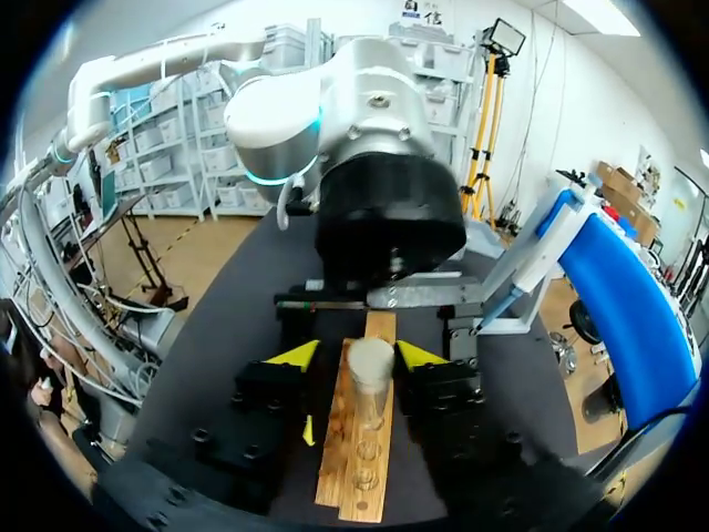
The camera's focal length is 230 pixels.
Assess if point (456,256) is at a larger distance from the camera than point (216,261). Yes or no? no
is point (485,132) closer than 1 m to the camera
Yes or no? no
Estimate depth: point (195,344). 0.31 m or so.
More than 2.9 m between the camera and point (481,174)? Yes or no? no
